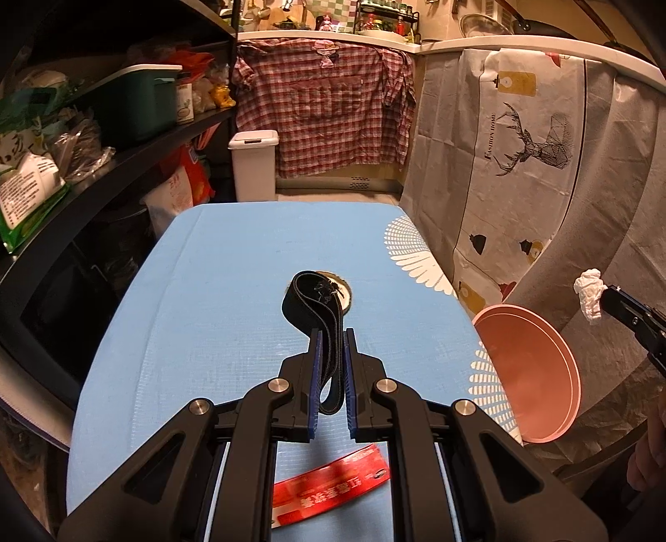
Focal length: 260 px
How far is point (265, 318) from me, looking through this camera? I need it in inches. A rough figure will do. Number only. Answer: 11
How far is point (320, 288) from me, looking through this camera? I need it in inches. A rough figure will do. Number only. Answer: 5
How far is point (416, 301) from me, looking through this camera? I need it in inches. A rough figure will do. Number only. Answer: 12
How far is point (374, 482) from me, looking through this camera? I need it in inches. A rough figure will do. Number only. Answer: 5
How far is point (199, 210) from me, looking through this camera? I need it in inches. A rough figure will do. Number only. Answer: 18
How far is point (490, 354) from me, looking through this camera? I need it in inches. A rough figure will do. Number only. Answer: 16
